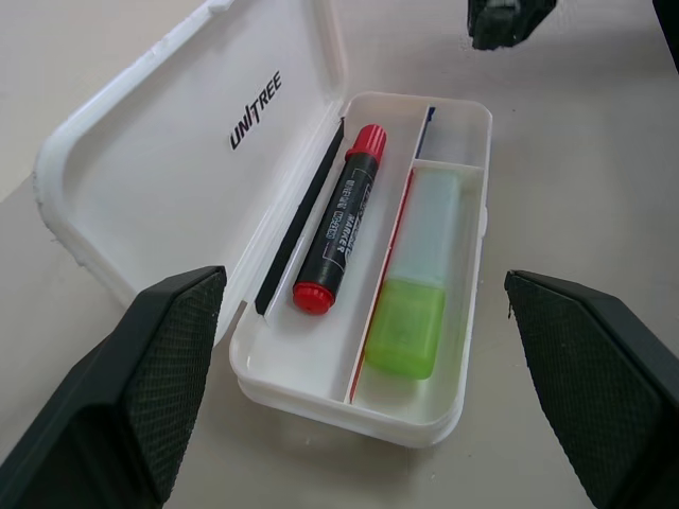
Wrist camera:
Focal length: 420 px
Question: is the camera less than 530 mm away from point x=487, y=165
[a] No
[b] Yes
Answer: b

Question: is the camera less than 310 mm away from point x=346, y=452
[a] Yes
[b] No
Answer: a

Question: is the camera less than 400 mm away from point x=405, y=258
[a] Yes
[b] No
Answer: a

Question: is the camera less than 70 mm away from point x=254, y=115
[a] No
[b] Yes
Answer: a

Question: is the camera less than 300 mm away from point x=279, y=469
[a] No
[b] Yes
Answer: b

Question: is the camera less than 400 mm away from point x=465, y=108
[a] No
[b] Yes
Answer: b

